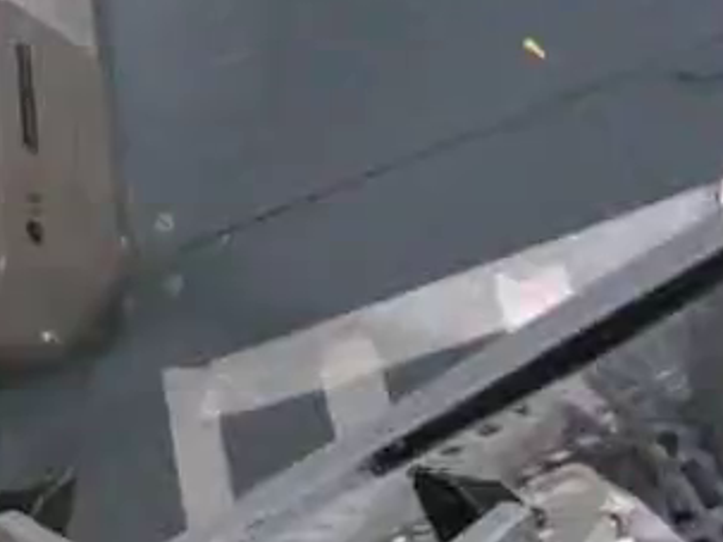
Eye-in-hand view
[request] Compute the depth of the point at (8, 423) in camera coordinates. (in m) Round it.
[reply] 0.57 m or so.
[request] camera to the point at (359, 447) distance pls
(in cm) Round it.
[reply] Maybe 25 cm.
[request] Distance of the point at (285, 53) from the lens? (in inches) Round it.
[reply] I'd estimate 22 in.
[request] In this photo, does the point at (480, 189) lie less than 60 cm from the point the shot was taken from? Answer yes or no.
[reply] yes
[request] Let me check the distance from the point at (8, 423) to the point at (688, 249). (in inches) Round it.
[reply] I'd say 20 in.
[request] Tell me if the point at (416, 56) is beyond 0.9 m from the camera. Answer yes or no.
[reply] no
